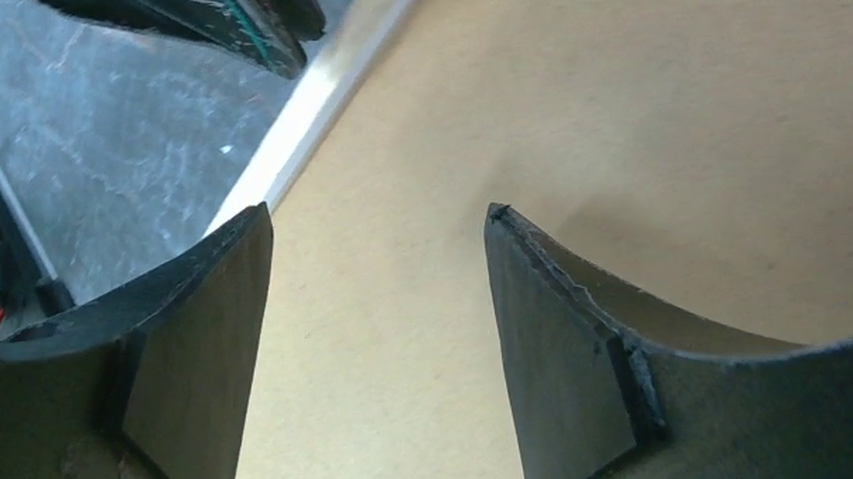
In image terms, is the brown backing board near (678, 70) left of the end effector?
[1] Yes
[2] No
2
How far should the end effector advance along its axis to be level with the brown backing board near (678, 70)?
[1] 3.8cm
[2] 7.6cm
1
